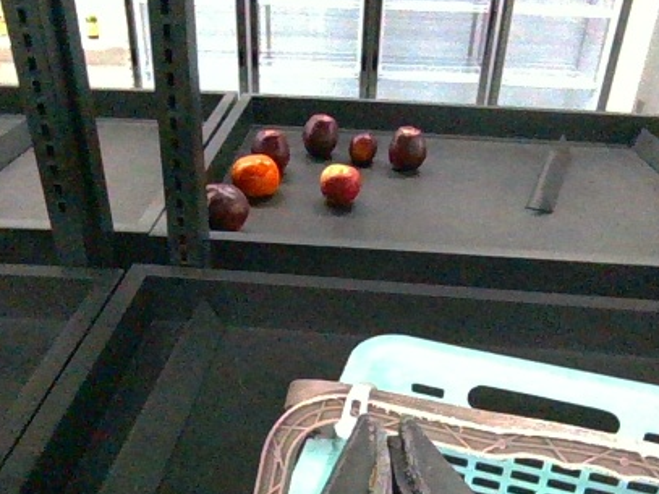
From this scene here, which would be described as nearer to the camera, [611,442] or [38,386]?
[611,442]

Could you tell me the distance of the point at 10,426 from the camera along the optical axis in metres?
0.578

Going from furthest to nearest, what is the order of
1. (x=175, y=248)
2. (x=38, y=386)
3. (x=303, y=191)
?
(x=303, y=191)
(x=175, y=248)
(x=38, y=386)

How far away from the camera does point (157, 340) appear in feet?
2.592

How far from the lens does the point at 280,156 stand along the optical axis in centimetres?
129.5

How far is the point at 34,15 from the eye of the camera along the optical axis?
70.0 cm

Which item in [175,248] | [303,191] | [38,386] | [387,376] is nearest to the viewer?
[387,376]

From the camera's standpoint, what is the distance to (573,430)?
10.06 inches

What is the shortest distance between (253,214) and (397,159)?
0.351 m

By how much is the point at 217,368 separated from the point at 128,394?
10.5 cm

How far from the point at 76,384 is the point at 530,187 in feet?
3.094

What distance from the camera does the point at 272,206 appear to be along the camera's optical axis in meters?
1.161

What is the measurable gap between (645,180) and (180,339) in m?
1.015

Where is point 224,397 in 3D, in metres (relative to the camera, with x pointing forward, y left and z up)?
(0.707, 0.117, -0.167)

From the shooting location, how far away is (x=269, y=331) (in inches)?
32.28

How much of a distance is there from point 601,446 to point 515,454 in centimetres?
3.3

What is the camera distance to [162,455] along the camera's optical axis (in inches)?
24.41

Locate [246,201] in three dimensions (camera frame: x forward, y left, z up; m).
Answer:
(1.083, 0.137, 0.074)

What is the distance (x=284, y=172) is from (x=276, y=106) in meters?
0.309

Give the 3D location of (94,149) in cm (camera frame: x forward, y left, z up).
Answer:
(82.8, 29.8, 12.2)

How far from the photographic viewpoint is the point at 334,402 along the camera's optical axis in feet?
0.897

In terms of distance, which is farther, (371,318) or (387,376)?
(371,318)

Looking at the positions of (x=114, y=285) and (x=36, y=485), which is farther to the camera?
(x=114, y=285)
